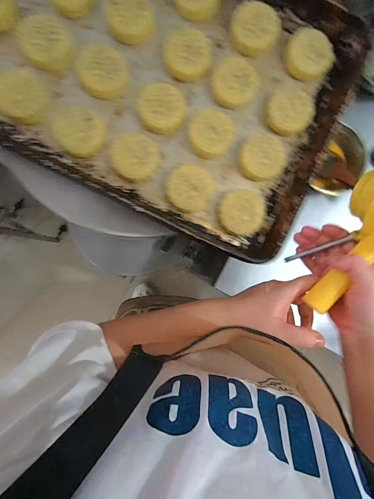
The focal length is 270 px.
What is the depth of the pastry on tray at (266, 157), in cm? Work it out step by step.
Edges: (238, 157), (288, 157)
Real size ≈ 7.5 cm
Size in the image = 288 - 238 = 50 px
Distance = focal length · real size / size in the image = 270 · 7.5 / 50 = 40.5 cm
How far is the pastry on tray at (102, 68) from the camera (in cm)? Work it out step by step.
Edges: (102, 44), (102, 99)
Real size ≈ 8.1 cm
Size in the image = 99 - 44 = 55 px
Distance = focal length · real size / size in the image = 270 · 8.1 / 55 = 39.8 cm
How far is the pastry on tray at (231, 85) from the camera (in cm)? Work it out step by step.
Edges: (233, 55), (233, 109)
Real size ≈ 8.1 cm
Size in the image = 109 - 55 = 54 px
Distance = focal length · real size / size in the image = 270 · 8.1 / 54 = 40.5 cm
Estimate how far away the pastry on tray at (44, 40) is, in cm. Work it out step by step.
Edges: (44, 13), (44, 71)
Real size ≈ 8.1 cm
Size in the image = 71 - 13 = 58 px
Distance = focal length · real size / size in the image = 270 · 8.1 / 58 = 37.7 cm
